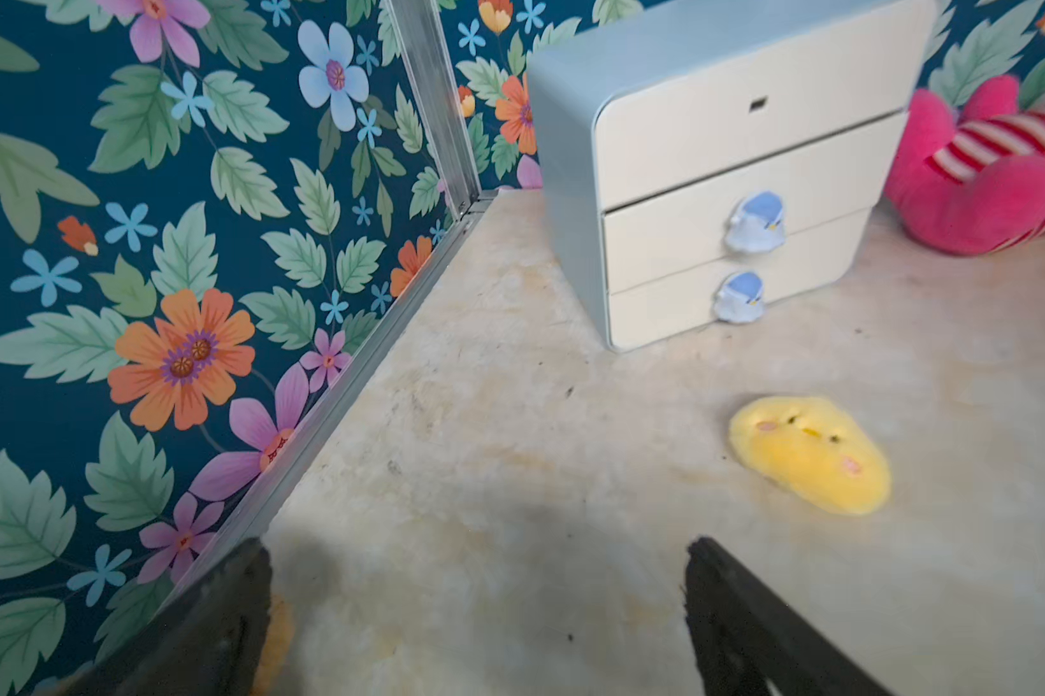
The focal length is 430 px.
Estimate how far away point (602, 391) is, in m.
0.292
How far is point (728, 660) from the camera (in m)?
0.081
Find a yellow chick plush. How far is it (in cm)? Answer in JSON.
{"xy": [794, 437], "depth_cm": 21.0}
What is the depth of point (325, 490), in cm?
29.5
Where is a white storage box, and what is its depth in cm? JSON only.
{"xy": [743, 92], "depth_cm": 21.3}
